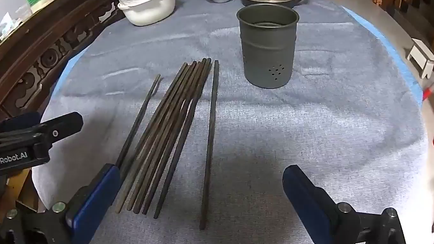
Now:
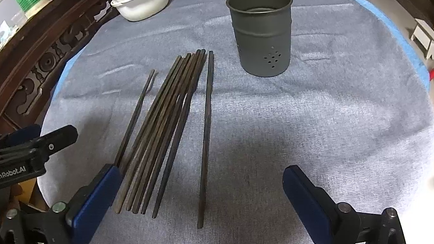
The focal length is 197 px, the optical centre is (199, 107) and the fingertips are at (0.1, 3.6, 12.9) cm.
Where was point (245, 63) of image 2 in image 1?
[249, 74]
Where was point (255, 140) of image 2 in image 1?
[257, 147]
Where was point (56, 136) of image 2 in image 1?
[61, 123]
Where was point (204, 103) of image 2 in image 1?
[209, 110]
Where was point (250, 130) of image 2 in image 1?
[252, 138]
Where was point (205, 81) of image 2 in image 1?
[211, 88]
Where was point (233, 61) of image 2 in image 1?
[237, 72]
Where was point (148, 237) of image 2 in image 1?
[149, 238]
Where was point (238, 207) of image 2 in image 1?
[240, 210]
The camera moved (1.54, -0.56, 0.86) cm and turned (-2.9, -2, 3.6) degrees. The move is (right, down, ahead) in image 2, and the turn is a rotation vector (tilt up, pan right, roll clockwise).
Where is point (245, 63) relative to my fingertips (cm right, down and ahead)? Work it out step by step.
In image 1: (249, 74)
Lens distortion: small
Corrected for the turn = (249, 74) rotated by (2.9, 2, -3.6) degrees = (254, 60)
Parallax in x = 254 - 245 = 9 px, too small to triangulate
Depth by eye: about 26.1 cm
Right of the camera: about 6.3 cm
Down from the camera: about -6.2 cm
Offset = (right, down, depth) - fingertips = (6.3, -6.2, 26.1) - (0.1, 3.6, 12.9) = (6.2, -9.8, 13.2) cm
Between the fingers? no
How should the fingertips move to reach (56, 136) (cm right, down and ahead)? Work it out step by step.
In image 1: (61, 123)
Lens distortion: too large to triangulate
Depth by eye: about 14.1 cm
Right of the camera: about -12.8 cm
Down from the camera: about 2.6 cm
Offset = (right, down, depth) - fingertips = (-12.8, 2.6, 14.1) - (0.1, 3.6, 12.9) = (-12.9, -1.0, 1.2) cm
Between the fingers? no
